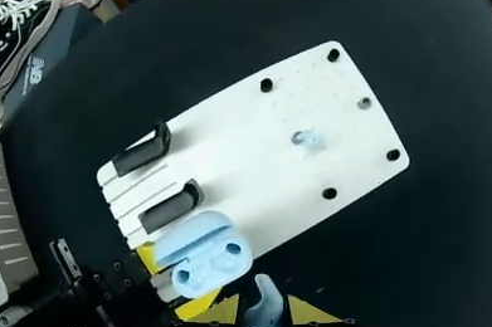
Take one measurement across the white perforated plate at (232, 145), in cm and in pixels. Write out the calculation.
Physical span ≈ 15.7 cm
Opposite edges: (212, 97), (290, 238)
Span in the image = √((290 - 212)² + (238 - 97)²) = 161 px
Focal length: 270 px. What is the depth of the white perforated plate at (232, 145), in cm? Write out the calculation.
Distance = focal length × physical span / span in the image = 270 × 15.7 / 161 = 26.3 cm
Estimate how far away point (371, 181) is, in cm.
25.0
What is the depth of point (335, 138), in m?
0.248
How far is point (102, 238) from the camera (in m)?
0.252
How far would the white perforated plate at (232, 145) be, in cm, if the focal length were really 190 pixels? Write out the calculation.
Distance = focal length × physical span / span in the image = 190 × 15.7 / 161 = 18.5 cm
